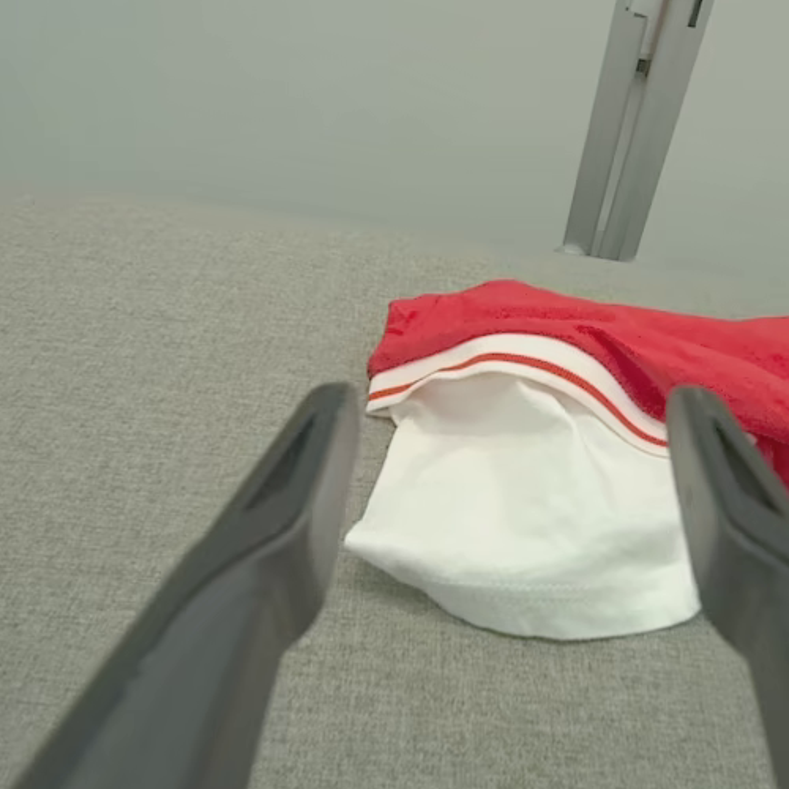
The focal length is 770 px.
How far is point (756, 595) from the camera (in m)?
0.078
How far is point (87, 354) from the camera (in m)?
0.296
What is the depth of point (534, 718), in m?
0.203
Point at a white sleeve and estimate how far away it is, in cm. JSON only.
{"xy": [519, 519], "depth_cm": 22.8}
